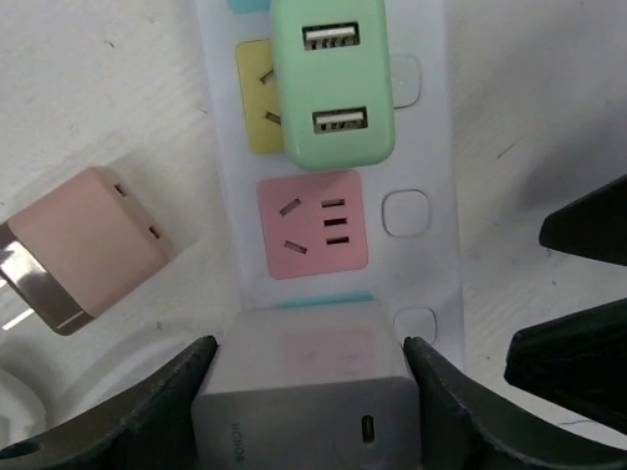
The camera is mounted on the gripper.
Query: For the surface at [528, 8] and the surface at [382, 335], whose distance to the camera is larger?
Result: The surface at [528, 8].
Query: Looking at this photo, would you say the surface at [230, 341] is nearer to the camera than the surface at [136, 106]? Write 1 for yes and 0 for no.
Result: 1
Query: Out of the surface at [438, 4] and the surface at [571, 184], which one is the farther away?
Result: The surface at [571, 184].
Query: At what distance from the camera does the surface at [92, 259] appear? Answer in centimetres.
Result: 15.9 centimeters.
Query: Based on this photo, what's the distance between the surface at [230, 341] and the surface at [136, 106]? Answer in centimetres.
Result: 9.5 centimeters.
